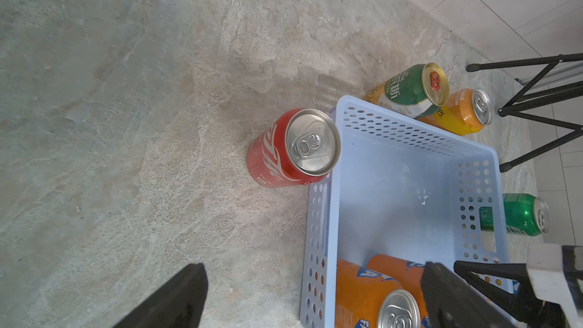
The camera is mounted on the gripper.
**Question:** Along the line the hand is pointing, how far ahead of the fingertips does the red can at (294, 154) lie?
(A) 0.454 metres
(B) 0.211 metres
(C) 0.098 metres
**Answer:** (C) 0.098 metres

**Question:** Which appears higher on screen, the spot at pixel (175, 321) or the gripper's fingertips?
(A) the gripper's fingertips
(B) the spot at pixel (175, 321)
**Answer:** (A) the gripper's fingertips

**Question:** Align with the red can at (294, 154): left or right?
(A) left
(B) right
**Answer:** (A) left

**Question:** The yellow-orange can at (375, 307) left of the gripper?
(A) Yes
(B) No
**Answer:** (B) No

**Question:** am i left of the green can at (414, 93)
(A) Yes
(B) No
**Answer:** (A) Yes

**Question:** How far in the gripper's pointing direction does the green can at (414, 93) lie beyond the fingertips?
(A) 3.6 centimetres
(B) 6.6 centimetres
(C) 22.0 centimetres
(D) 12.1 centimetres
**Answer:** (C) 22.0 centimetres

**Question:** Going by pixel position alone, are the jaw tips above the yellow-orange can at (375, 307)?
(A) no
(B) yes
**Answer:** (B) yes

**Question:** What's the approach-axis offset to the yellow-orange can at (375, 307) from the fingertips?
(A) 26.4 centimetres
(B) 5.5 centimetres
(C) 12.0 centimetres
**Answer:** (B) 5.5 centimetres

